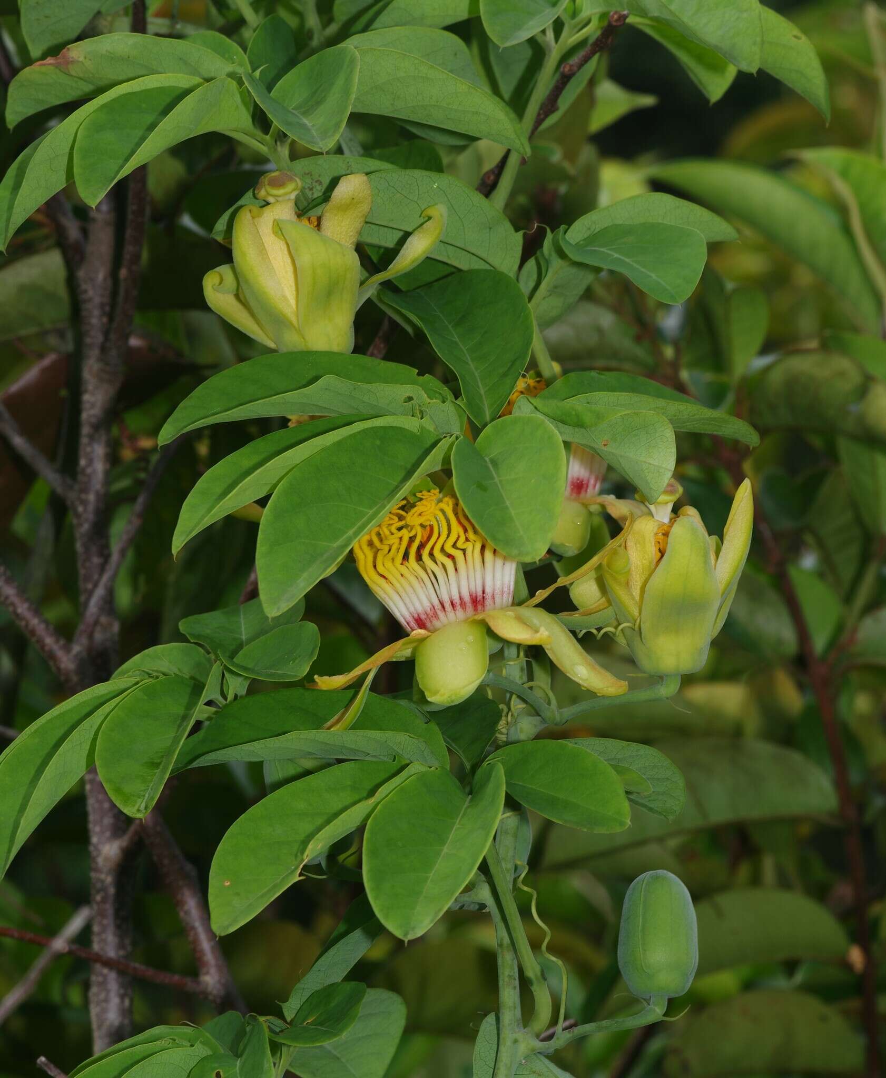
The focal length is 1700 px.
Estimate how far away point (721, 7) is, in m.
0.389
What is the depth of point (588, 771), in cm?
35.3
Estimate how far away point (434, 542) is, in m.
0.373
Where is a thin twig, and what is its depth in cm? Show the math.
Location: (124, 546)
Endpoints: (79, 645), (183, 436)
Apparent size = √((183 − 79)² + (645 − 436)²) = 233 px
True size ≈ 6.7 cm
Distance = focal length × true size ÷ apparent size = 1700 × 6.7 ÷ 233 = 48.9 cm
